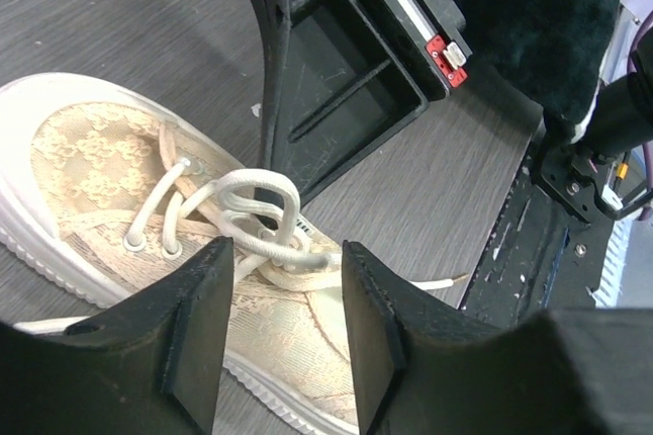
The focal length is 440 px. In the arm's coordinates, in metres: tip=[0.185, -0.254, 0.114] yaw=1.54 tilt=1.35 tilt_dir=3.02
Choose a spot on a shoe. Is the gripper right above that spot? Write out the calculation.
Shoe: at (104, 187)
Where the gripper would land: (254, 273)
Error right in the picture: about -0.063 m
Error up in the picture: about 0.040 m
Picture right, in the arm's axes = (cos(yaw), sin(yaw)) = (cos(1.54), sin(1.54)) = (0.031, 1.000)
Picture up, in the arm's axes = (-sin(yaw), cos(yaw)) = (-1.000, 0.031)
Move = error right * picture right + error up * picture up = -0.063 * (0.031, 1.000) + 0.040 * (-1.000, 0.031) = (-0.042, -0.062) m
Goal = tip + move = (0.185, -0.254) + (-0.042, -0.062) = (0.143, -0.316) m
Length of the move = sqrt((-0.042)^2 + (-0.062)^2) = 0.075 m
Lined up (within 0.02 m)? 0.075 >= 0.02, so no
